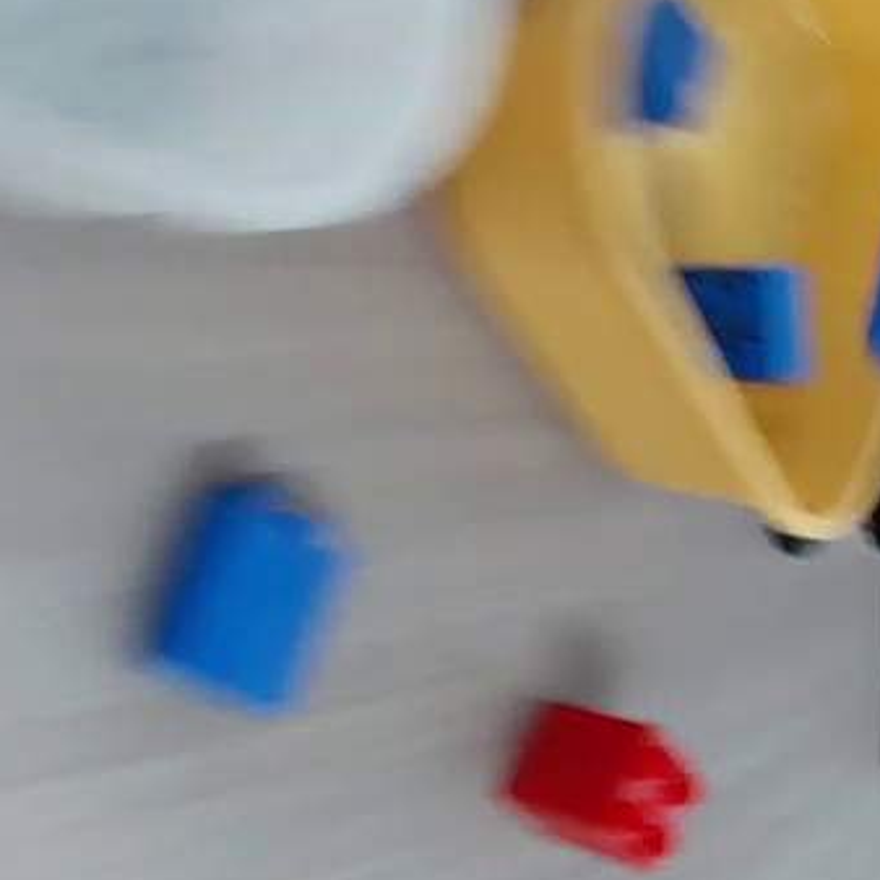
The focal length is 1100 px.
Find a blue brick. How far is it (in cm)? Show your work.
Location: (256, 574)
Opposite edges: (215, 694), (287, 488)
Span in pixels = √((287 - 215)² + (694 - 488)²) = 218 px
Physical span ≈ 4.4 cm
Distance from the camera = focal length · physical span / span in pixels = 1100 · 4.4 / 218 = 22.2 cm
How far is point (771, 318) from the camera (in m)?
0.27
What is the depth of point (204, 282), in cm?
22.4
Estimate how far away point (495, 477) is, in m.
0.28
